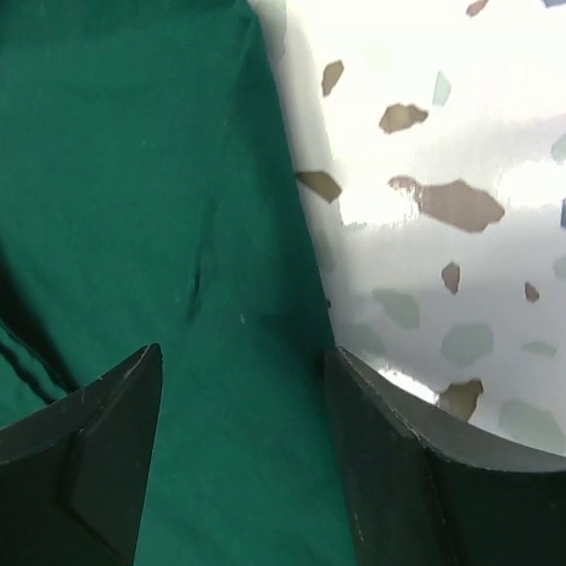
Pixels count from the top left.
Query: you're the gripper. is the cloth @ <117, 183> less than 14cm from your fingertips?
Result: Yes
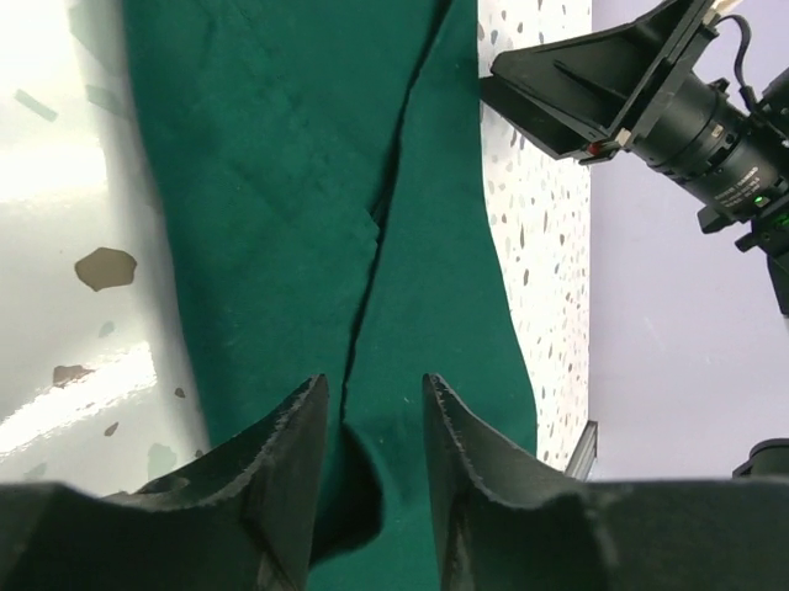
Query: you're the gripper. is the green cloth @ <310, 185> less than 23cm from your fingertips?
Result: Yes
